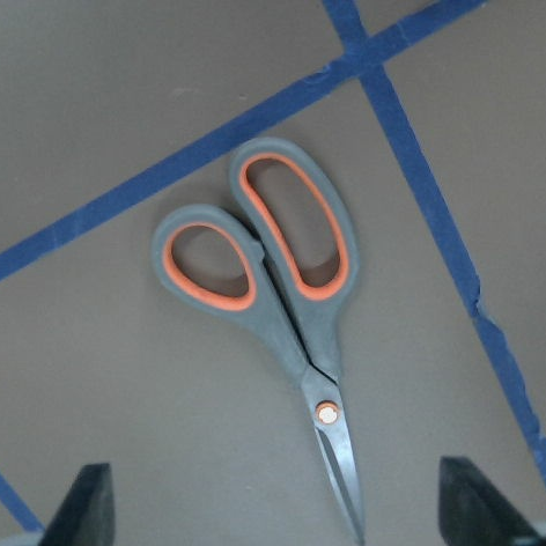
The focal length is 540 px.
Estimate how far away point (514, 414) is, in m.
0.241
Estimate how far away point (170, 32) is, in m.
0.197
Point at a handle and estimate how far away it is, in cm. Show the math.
Pixel: (316, 305)
Opposite edges: (277, 267), (353, 232)
Span in pixels = √((353 − 277)² + (267 − 232)²) = 84 px
True span ≈ 3.3 cm
Depth = focal length × true span ÷ span in pixels = 540 × 3.3 ÷ 84 = 21.2 cm
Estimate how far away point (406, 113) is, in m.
0.203
